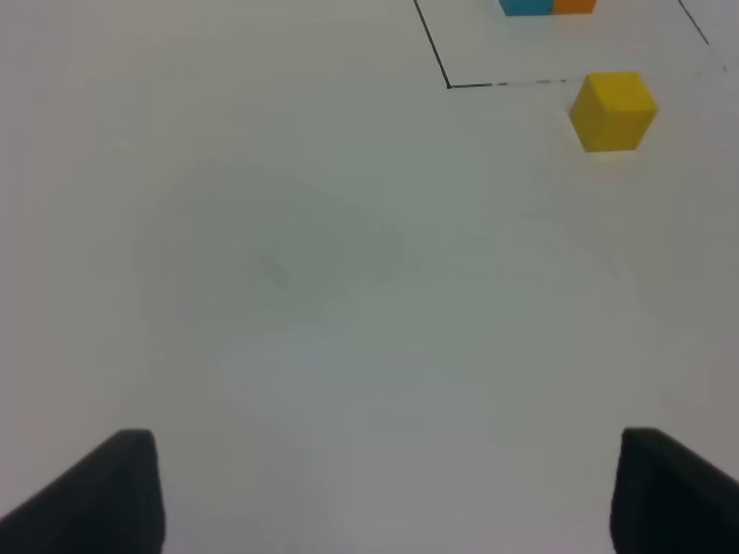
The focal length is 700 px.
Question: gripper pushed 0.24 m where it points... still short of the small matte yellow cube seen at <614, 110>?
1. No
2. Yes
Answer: 2. Yes

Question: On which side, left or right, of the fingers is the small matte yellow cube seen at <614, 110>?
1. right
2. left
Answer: 1. right

